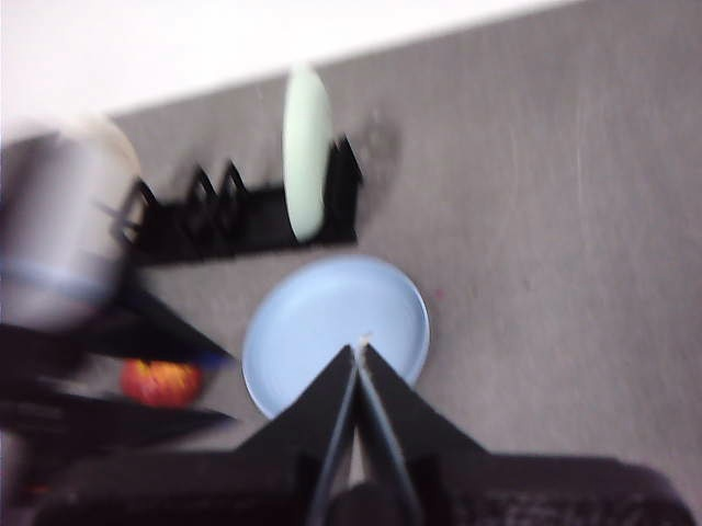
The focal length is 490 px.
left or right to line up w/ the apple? left
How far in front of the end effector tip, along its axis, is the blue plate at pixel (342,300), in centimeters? 38.6
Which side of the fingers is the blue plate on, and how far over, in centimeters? left 1.8
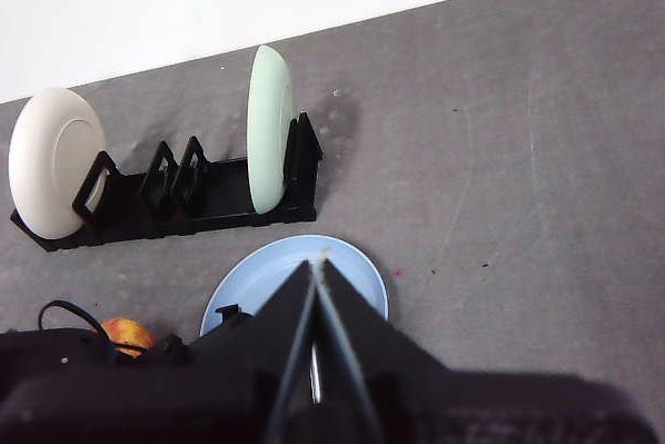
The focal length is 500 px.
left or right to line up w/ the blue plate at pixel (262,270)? left
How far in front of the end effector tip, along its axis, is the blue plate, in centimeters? 37.6
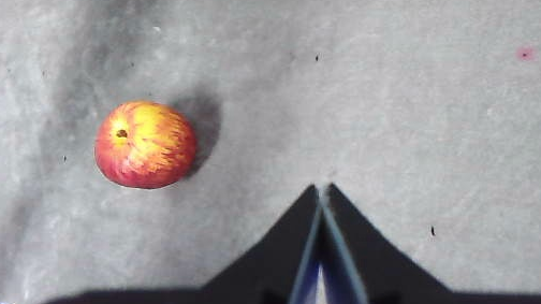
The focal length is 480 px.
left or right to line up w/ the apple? left
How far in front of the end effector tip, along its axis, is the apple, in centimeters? 22.4
